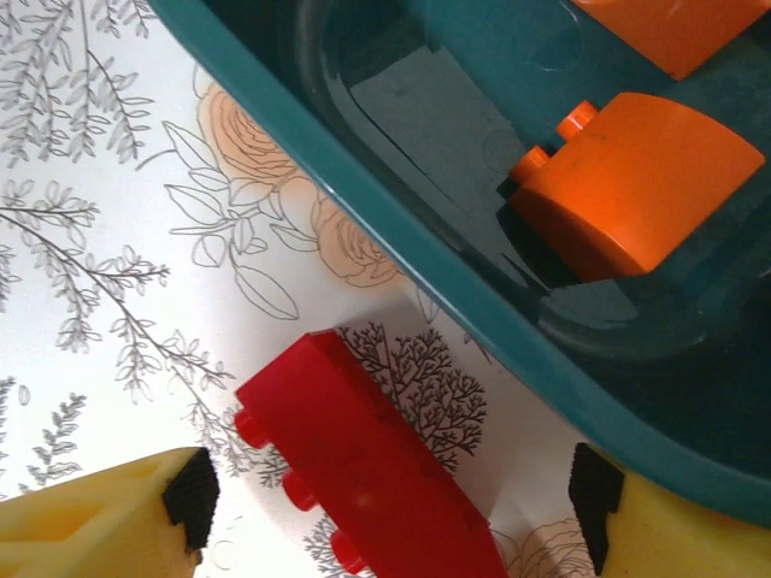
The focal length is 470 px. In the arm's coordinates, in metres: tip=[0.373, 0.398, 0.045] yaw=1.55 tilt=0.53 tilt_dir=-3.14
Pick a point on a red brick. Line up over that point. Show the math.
Red brick: pixel (362, 470)
Spot straight below the gripper: (395, 467)
Gap right in the picture: about -0.006 m
Gap up in the picture: about 0.001 m
Picture right, in the arm's axes = (cos(yaw), sin(yaw)) = (cos(1.55), sin(1.55)) = (0.021, 1.000)
Picture up, in the arm's axes = (-sin(yaw), cos(yaw)) = (-1.000, 0.021)
Move = gap right * picture right + gap up * picture up = -0.006 * (0.021, 1.000) + 0.001 * (-1.000, 0.021) = (-0.001, -0.006) m
Goal = tip + move = (0.373, 0.398) + (-0.001, -0.006) = (0.372, 0.392) m
Length of the move = sqrt((-0.001)^2 + (-0.006)^2) = 0.006 m
Lined up before moving (within 0.02 m)? 0.006 < 0.02, so yes
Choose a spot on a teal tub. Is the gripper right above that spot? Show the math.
Teal tub: pixel (506, 60)
Spot straight below the gripper: (395, 467)
Gap right in the picture: about 0.030 m
Gap up in the picture: about 0.097 m
Picture right, in the arm's axes = (cos(yaw), sin(yaw)) = (cos(1.55), sin(1.55)) = (0.021, 1.000)
Picture up, in the arm's axes = (-sin(yaw), cos(yaw)) = (-1.000, 0.021)
Move = gap right * picture right + gap up * picture up = 0.030 * (0.021, 1.000) + 0.097 * (-1.000, 0.021) = (-0.096, 0.032) m
Goal = tip + move = (0.373, 0.398) + (-0.096, 0.032) = (0.277, 0.430) m
Length of the move = sqrt((-0.096)^2 + 0.032^2) = 0.101 m
Lined up (within 0.02 m)? 0.101 >= 0.02, so no
